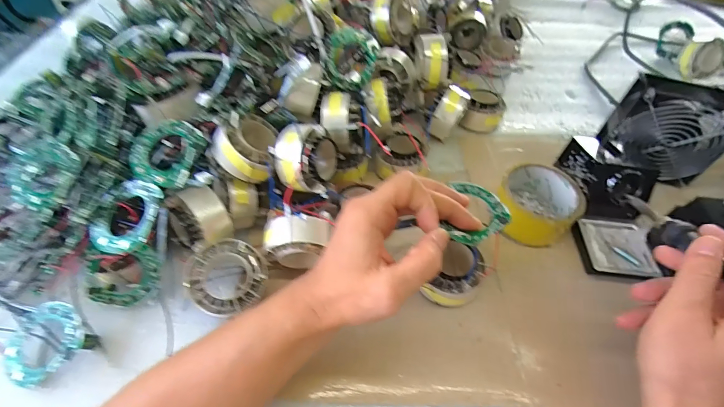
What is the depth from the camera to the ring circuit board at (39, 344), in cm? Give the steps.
Edges: (6, 375), (76, 312)
Physical size across the view ~ 8.0 cm
Size in pixels = sqrt((76 - 6)**2 + (375 - 312)**2) = 94 px
Focal length ~ 370 px
Distance = focal length * physical size / size in pixels = 370 * 8.0 / 94 = 31.5 cm
